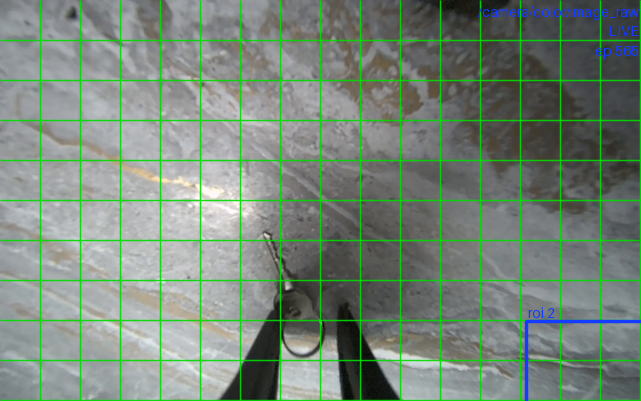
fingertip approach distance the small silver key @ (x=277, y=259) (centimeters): 0.6
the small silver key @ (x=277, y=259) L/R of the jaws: left
